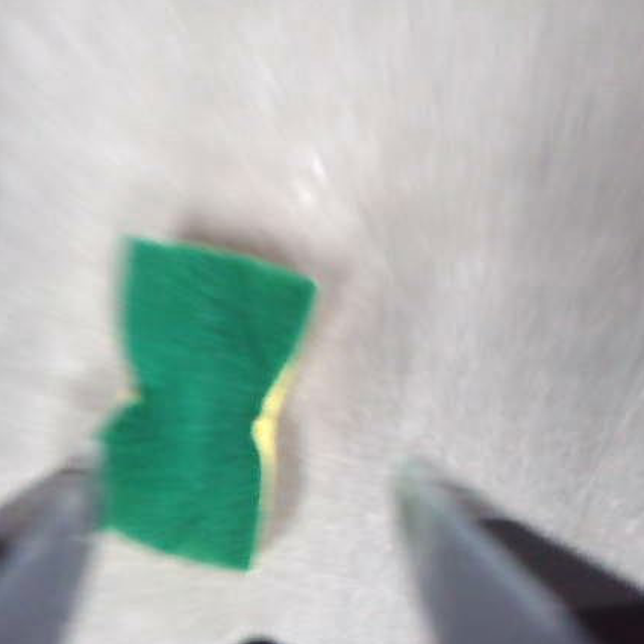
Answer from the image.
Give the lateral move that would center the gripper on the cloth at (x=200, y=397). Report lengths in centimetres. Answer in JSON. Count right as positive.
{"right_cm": -1.6}
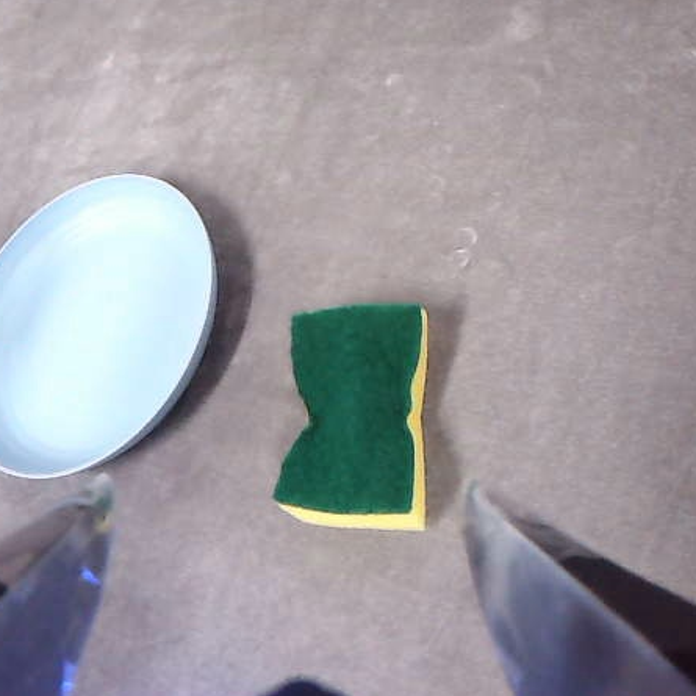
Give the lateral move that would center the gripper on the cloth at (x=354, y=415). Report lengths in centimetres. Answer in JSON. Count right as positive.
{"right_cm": 2.9}
